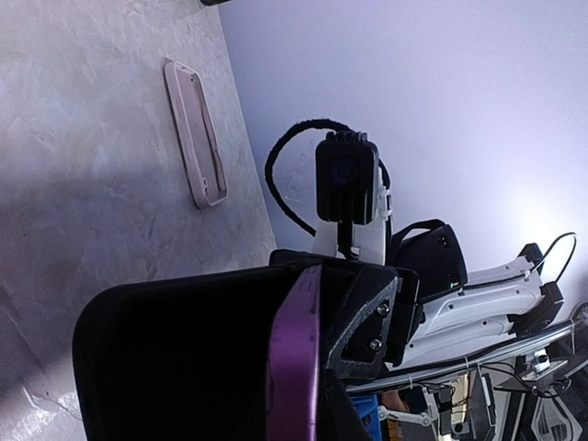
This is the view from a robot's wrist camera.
**Question:** Is the purple phone case at <299, 367> at less than 10 centimetres from the camera?
**Answer:** Yes.

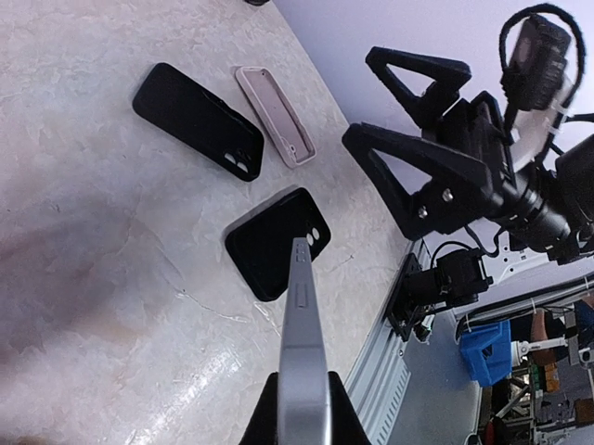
**Question:** Is the black phone case at <276, 243> at less than 80 centimetres from the camera?
**Answer:** Yes.

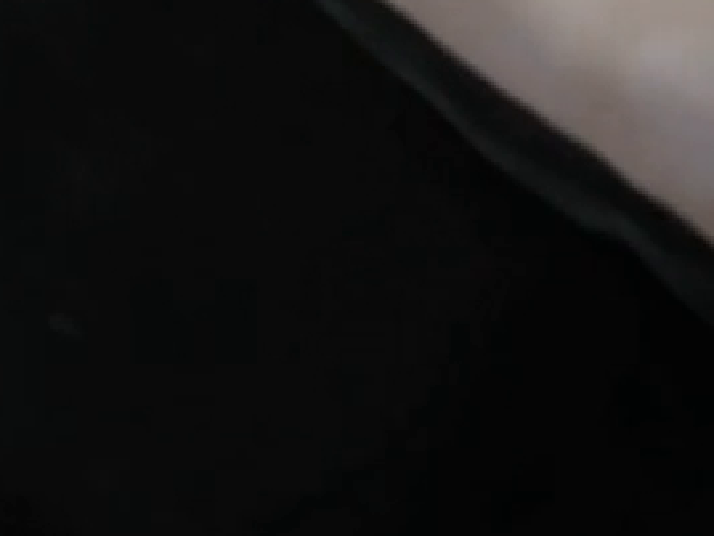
**Question:** Is the point at <75, 102> at less than 8 centimetres from the camera?
**Answer:** No.

